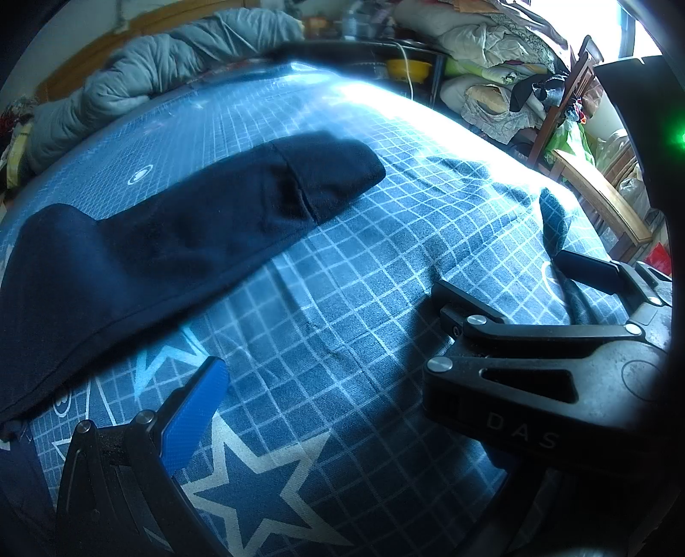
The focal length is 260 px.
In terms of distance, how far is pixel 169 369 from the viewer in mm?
110

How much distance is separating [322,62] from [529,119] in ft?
3.182

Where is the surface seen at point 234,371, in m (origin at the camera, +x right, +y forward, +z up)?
(-0.047, 0.111, -0.037)

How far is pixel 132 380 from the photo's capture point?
0.104 m

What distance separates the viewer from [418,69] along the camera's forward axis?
3.188ft

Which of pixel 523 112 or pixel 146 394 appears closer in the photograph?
pixel 146 394

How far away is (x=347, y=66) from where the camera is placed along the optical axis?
0.912 meters

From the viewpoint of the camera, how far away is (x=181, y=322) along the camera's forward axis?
0.410ft

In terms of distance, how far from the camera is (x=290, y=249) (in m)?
0.148

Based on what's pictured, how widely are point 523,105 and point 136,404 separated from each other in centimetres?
142.6

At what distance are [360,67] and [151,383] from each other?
4.605ft

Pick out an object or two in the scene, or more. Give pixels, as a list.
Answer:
- blue grid-patterned bedspread [364, 300]

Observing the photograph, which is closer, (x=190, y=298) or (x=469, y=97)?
(x=190, y=298)

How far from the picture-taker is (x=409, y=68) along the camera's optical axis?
0.964m

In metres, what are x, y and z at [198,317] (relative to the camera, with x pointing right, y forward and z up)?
(-0.074, 0.127, -0.015)

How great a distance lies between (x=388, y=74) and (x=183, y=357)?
58.41 inches

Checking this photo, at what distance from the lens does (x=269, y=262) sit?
0.143 m
